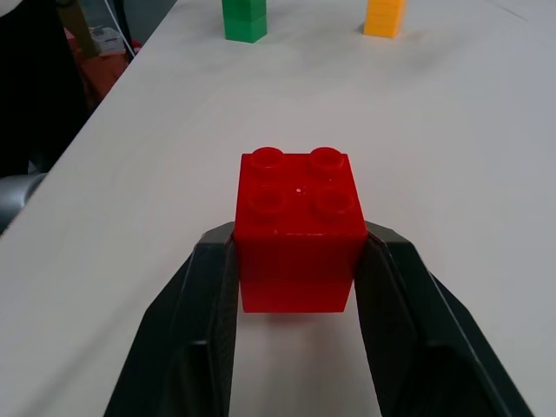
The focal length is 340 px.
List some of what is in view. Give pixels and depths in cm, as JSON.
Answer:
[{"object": "red cube", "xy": [300, 229], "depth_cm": 8.0}, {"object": "yellow cube", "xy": [384, 17], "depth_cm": 29.9}, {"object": "green cube", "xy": [244, 16], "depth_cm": 29.2}]

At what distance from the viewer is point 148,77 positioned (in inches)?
9.82

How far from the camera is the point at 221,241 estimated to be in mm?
76

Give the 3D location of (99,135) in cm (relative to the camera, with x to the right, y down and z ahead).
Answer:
(-10.1, -4.1, 19.7)

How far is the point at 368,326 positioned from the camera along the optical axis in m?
0.079

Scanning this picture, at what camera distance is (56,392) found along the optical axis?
98 millimetres

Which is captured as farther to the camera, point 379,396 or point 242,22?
point 242,22

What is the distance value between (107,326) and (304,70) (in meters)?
0.213

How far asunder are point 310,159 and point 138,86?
0.193 m

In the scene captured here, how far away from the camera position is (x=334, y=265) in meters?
0.087

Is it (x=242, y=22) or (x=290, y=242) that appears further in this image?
(x=242, y=22)

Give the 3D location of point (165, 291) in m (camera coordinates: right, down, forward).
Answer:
(-0.021, 0.016, 0.065)

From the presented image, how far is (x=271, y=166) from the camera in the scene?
93 mm

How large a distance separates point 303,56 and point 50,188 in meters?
0.201

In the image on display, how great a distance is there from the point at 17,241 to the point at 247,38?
23.6 centimetres

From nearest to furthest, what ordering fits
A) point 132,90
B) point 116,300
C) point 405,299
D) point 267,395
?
1. point 405,299
2. point 267,395
3. point 116,300
4. point 132,90

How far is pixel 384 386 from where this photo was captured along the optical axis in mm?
70

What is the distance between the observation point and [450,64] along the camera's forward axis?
25.5 centimetres
